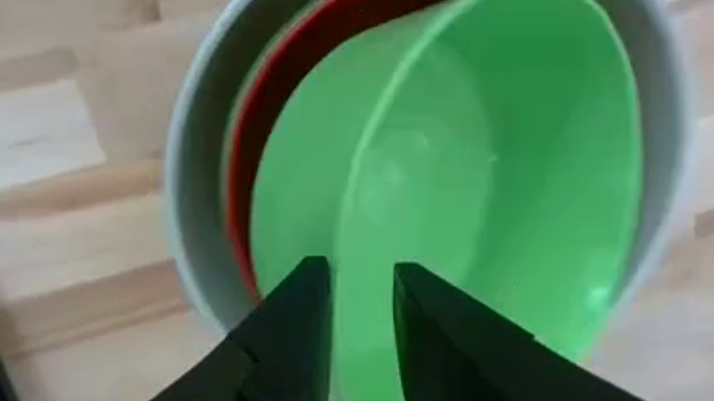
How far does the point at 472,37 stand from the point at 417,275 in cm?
8.3

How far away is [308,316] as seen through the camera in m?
0.08

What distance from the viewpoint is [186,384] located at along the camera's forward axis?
6.4 cm

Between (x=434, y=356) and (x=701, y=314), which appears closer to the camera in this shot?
(x=434, y=356)

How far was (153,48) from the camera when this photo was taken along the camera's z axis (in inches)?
8.86

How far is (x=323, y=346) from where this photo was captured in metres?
0.08

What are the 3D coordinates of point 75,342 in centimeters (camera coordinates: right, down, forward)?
(-11.9, 6.0, 25.4)

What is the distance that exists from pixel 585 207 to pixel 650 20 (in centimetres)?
14.0

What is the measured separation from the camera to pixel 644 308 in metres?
0.30

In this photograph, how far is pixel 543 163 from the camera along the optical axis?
0.17 metres

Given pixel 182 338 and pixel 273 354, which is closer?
pixel 273 354

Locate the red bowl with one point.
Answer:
[331, 29]

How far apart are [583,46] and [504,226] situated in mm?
51

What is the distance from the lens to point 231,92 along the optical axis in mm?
235

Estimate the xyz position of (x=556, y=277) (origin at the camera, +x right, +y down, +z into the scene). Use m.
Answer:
(0.052, 0.020, 0.167)

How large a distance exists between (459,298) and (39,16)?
19.6 cm

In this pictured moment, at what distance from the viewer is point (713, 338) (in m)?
0.32

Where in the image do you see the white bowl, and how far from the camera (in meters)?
(207, 115), 0.236 meters
